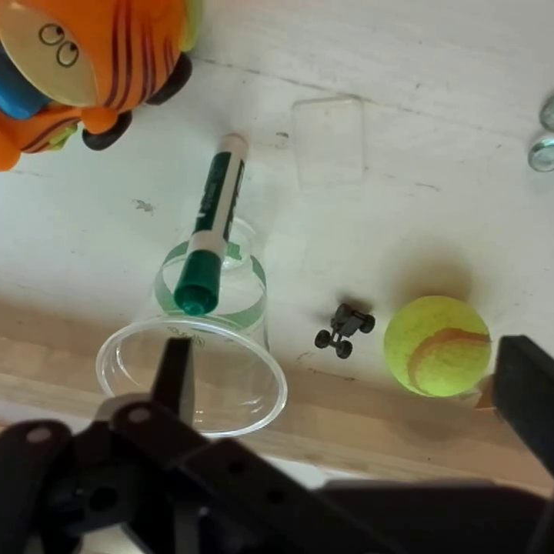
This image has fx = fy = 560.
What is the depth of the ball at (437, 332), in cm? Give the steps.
True size ≈ 6.0 cm
Edge pixels: (437, 295), (437, 396)
Apparent size = 396 - 295 = 101 px
Distance from the camera = focal length × true size / apparent size = 560 × 6.0 / 101 = 33.3 cm
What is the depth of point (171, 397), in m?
0.125
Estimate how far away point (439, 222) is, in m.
0.325
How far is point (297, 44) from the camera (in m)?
0.263
